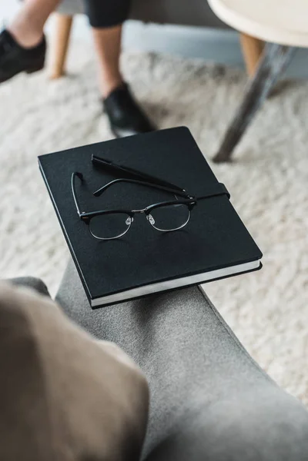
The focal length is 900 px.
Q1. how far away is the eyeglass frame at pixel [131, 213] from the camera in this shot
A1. 109.4 centimetres

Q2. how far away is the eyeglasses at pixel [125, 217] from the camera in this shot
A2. 110.4 centimetres

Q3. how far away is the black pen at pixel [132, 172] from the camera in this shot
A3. 115.0 centimetres

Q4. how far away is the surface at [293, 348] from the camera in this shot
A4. 156.3 centimetres

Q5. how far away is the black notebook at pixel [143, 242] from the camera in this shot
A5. 108.5 centimetres

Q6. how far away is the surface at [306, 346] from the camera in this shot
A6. 156.5 centimetres

